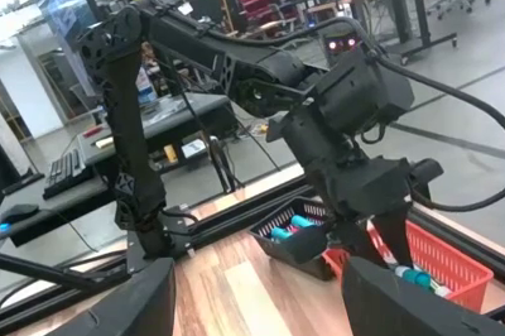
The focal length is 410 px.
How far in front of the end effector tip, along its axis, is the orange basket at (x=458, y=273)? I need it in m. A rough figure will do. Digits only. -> 0.28
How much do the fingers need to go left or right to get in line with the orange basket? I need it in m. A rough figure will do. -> right: 0.24
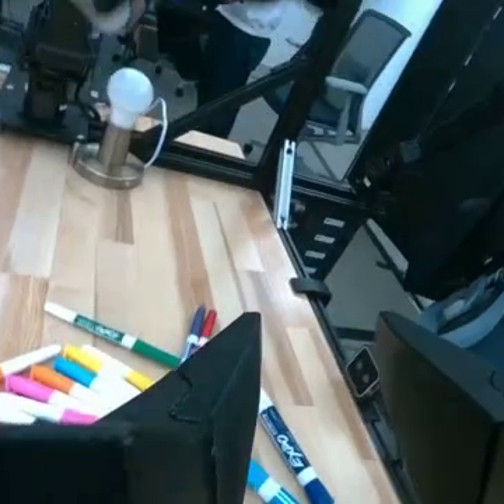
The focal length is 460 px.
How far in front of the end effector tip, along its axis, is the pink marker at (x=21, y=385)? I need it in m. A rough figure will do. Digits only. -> 0.20
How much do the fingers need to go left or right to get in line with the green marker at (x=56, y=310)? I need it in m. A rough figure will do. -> left: 0.22
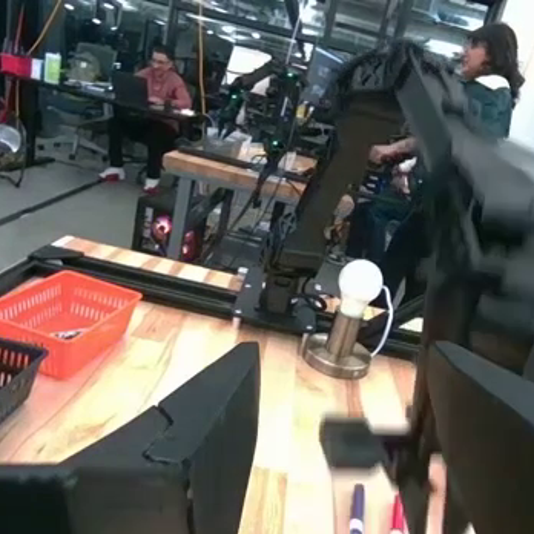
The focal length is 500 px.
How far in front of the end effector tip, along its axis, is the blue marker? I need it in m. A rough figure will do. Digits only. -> 0.23
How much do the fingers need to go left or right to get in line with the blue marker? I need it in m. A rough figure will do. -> right: 0.03
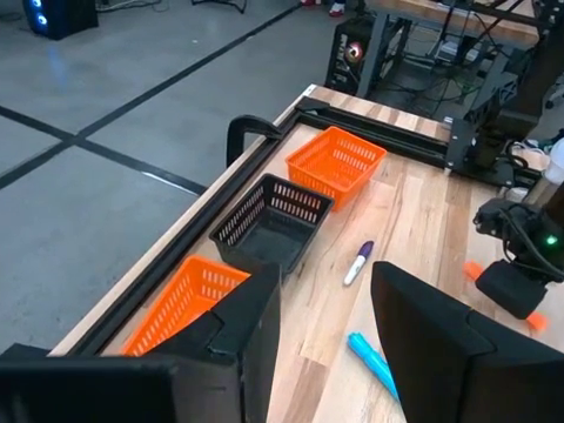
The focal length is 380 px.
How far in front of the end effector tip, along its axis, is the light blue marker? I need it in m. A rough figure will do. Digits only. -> 0.24
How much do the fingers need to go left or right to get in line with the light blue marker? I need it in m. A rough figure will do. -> right: 0.07
